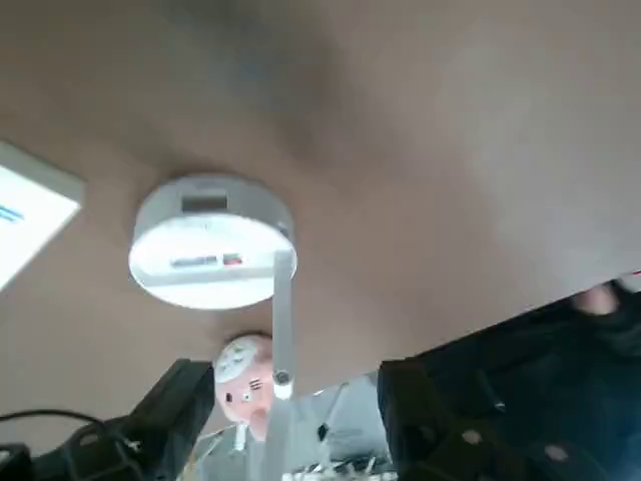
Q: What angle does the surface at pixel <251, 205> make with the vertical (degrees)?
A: 2°
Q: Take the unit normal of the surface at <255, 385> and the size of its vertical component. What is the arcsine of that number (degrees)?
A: 35°
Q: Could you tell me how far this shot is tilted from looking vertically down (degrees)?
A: 52°
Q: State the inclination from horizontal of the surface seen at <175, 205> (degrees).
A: 89°
